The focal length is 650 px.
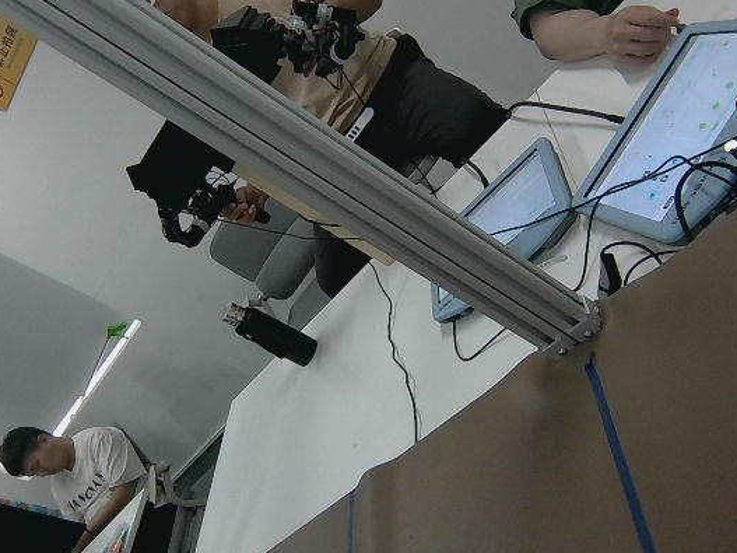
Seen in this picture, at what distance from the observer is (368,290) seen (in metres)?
1.439

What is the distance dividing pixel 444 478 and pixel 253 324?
0.802 meters

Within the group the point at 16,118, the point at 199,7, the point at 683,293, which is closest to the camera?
the point at 683,293

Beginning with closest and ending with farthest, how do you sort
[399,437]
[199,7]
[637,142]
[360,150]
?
[360,150] → [637,142] → [399,437] → [199,7]

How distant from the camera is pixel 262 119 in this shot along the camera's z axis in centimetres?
50.0

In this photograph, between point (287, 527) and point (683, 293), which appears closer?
point (683, 293)

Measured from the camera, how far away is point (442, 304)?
1070mm

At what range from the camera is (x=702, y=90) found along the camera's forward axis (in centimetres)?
79.3

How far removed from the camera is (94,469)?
108.48 inches

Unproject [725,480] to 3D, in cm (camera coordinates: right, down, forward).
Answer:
(25.5, 14.6, 46.9)

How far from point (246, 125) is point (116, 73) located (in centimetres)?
10.1

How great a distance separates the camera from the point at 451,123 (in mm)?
1424

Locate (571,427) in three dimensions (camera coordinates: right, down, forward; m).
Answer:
(0.190, 0.142, 0.614)

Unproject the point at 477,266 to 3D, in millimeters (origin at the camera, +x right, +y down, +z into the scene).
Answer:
(99, -9, 586)

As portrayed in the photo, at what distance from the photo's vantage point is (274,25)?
1.123 m

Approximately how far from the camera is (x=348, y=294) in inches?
59.78

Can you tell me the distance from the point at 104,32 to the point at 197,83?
7.2cm

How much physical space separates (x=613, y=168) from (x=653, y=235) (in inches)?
5.99

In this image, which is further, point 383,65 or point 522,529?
point 383,65

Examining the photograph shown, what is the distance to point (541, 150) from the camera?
103.7cm

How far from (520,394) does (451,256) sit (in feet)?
0.663

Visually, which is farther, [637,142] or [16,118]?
[16,118]

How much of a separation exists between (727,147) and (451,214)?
361mm
